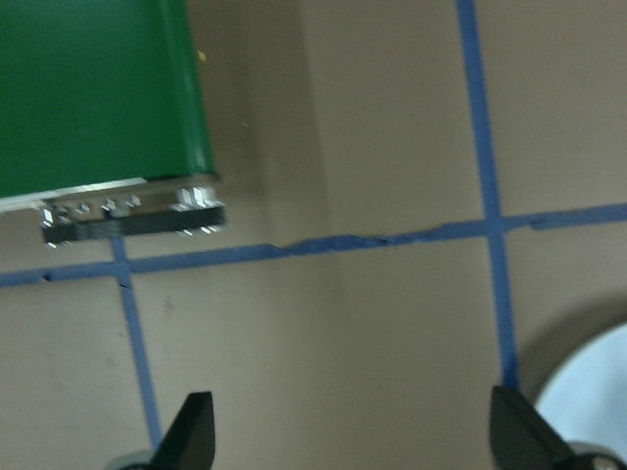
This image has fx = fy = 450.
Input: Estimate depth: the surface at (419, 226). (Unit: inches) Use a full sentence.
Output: The range from the camera to the surface at (419, 226) is 11 inches.
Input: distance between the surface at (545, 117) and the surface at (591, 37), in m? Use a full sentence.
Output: A straight line from the surface at (545, 117) to the surface at (591, 37) would be 0.05 meters long.
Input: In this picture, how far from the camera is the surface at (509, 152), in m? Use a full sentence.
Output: The camera is separated from the surface at (509, 152) by 0.27 meters.
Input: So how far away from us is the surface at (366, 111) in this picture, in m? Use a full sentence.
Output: From the viewpoint of this photo, the surface at (366, 111) is 0.27 meters away.
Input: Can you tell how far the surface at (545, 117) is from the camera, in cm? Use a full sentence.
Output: The range from the camera to the surface at (545, 117) is 26 centimeters.
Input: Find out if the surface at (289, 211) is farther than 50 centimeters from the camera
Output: nope
